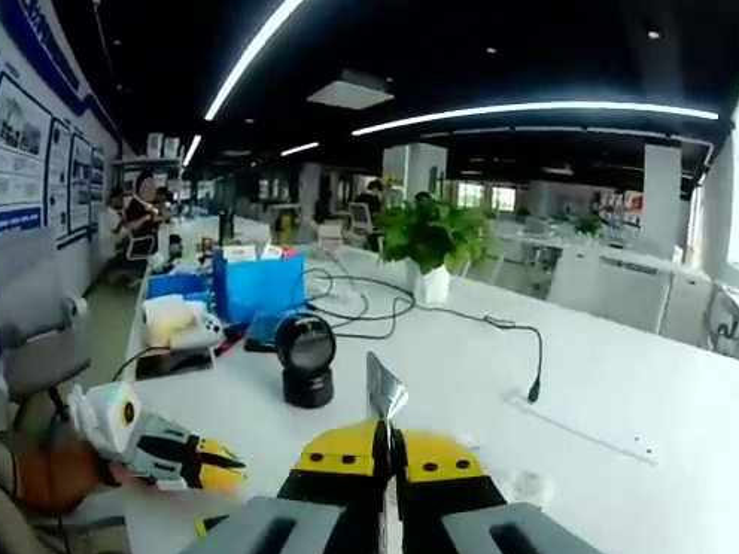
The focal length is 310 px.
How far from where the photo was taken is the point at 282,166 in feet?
17.96

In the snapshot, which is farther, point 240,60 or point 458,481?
point 240,60

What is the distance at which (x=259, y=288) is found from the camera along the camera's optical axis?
744 millimetres

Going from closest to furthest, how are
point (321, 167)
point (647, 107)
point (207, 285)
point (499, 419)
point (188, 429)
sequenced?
1. point (188, 429)
2. point (499, 419)
3. point (207, 285)
4. point (647, 107)
5. point (321, 167)

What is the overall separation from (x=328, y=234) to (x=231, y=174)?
5.12 m

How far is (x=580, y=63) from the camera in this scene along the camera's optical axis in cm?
209.1

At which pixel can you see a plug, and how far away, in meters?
[534,389], 0.440 meters

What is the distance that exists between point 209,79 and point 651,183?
6633mm

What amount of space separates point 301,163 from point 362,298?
17.009 ft

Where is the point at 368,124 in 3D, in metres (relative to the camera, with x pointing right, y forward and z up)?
(-0.057, 4.854, 2.553)

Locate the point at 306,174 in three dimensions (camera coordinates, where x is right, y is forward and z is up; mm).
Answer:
(-1210, 5612, 1893)

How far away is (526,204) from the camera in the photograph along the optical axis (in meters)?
4.75

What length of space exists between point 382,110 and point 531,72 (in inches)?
100.73

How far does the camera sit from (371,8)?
200.2 centimetres

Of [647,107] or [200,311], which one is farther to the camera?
[647,107]

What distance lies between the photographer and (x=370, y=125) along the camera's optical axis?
4850 mm

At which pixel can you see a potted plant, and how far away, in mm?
(429, 236), 865 mm

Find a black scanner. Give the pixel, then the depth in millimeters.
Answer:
(307, 359), 438 millimeters

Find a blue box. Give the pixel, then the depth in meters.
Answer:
[258, 285], 0.740 meters

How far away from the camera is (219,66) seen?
117.09 inches

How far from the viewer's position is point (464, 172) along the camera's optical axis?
5.22m
